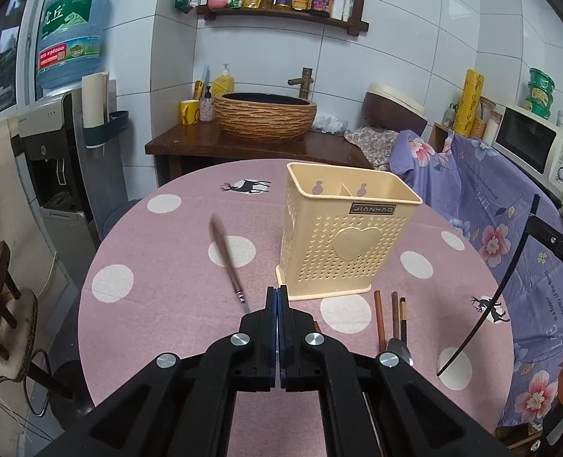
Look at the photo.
Q: Find the depth of the point at (352,259). Tell me briefly.
A: Somewhere near 26.3cm.
Q: Point to the woven basin, then give the depth in centimetres. Not visible? Then just say "None".
A: (264,116), 66.8cm
Q: Estimate how far the point at (441,144) lies from the point at (460,151) in the physical scene. Tell me briefly.
A: Approximately 20.7cm.
Q: is there a round table here
(yes/no)
A: Yes
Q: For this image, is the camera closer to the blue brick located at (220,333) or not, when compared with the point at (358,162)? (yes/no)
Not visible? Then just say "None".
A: None
Q: Do you have the brown-handled utensil in sight? (yes/no)
A: Yes
